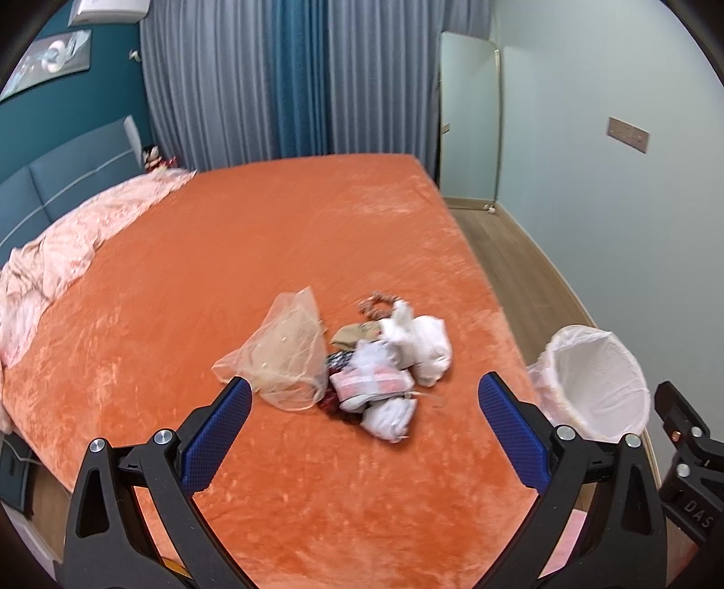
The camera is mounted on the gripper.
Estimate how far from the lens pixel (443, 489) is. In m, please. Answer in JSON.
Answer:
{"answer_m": 0.256}
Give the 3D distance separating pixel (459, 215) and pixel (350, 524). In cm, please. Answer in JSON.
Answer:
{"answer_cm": 197.7}
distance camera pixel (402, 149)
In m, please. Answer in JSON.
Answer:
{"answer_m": 1.791}
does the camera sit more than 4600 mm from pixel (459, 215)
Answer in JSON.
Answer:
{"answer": false}
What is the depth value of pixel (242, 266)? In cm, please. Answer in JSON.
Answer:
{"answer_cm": 61.5}
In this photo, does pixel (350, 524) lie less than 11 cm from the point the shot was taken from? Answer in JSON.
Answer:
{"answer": false}
